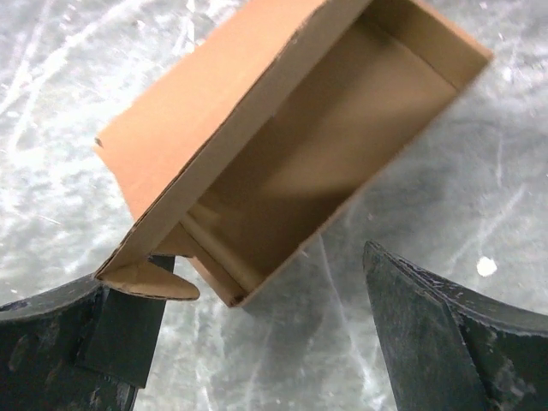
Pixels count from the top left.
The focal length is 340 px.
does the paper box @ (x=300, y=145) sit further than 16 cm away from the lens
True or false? true
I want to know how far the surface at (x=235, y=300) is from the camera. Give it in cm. approximately 19.5 cm
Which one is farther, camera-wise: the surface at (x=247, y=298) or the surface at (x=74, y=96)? the surface at (x=74, y=96)
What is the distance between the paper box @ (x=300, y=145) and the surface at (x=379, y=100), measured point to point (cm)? approximately 5.9 cm
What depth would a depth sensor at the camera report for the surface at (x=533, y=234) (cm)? approximately 19.0 cm
